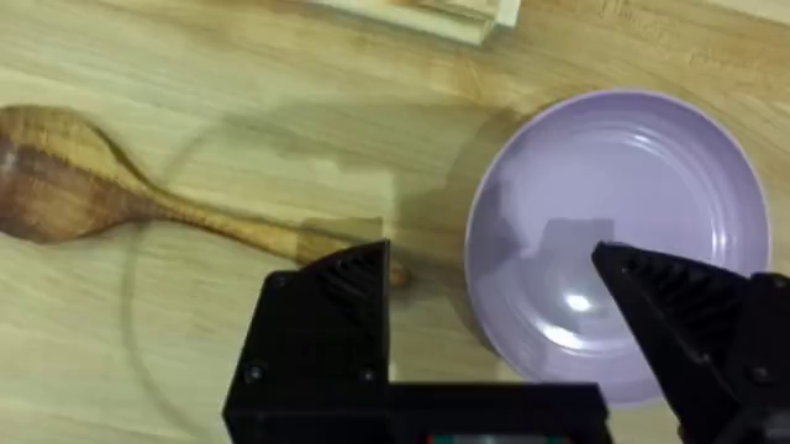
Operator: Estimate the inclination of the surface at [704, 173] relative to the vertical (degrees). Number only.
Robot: 51
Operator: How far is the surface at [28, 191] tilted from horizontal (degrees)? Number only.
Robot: 6
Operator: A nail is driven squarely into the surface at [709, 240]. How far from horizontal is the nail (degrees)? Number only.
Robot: 69
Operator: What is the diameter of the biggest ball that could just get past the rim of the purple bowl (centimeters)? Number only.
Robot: 16
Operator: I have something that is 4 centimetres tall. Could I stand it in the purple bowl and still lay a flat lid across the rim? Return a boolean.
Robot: false
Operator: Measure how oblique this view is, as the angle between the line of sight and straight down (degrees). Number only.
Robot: 4
